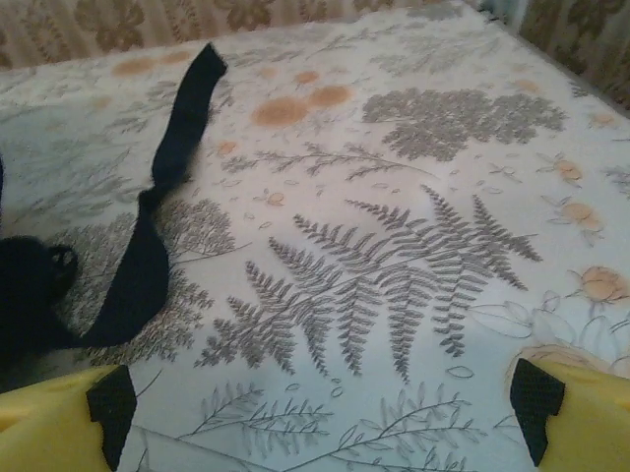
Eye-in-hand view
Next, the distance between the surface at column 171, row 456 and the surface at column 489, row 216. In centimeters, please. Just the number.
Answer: 17.5
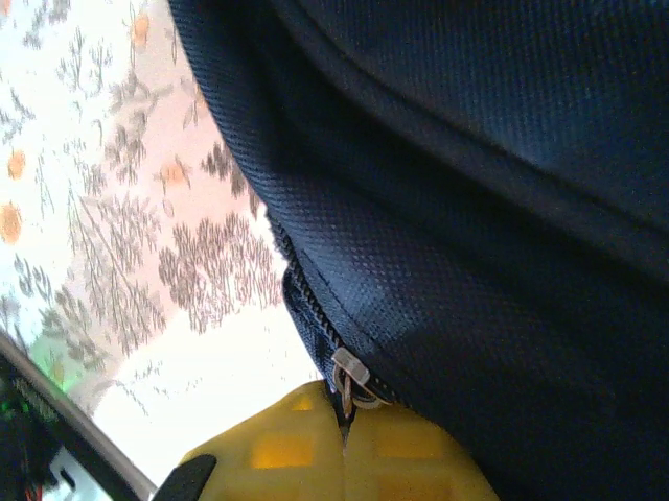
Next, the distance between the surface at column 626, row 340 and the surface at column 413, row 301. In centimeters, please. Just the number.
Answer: 4.1
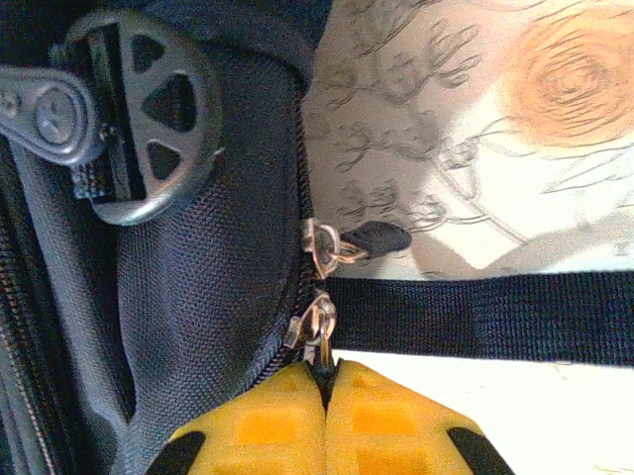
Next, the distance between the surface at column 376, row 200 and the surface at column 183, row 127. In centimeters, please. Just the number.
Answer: 7.7
